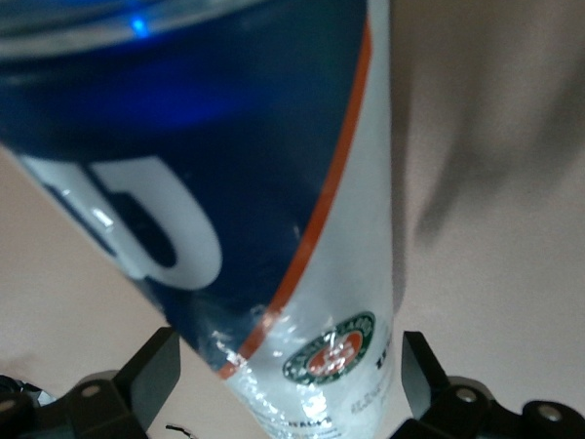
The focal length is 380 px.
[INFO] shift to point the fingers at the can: 0.4 in to the left / 3.5 in up.
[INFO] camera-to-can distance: 2.8 in.
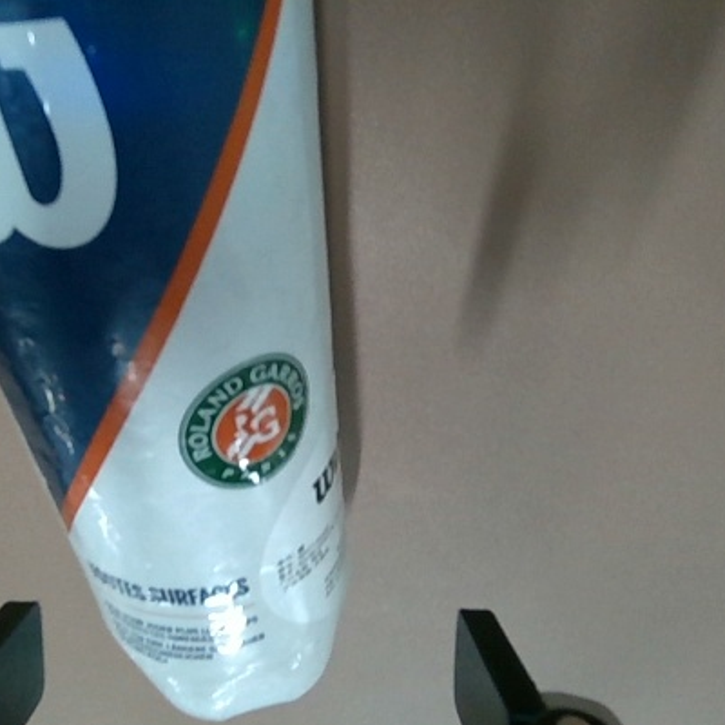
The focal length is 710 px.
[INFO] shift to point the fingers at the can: 0.6 in to the left / 4.1 in up.
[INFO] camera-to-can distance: 3.5 in.
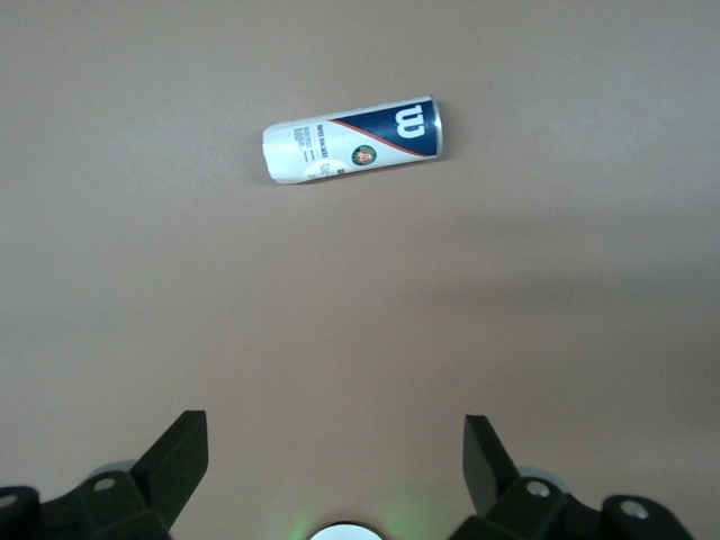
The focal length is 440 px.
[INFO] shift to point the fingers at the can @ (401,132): 2.1 in to the right / 7.7 in up.
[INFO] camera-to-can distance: 19.9 in.
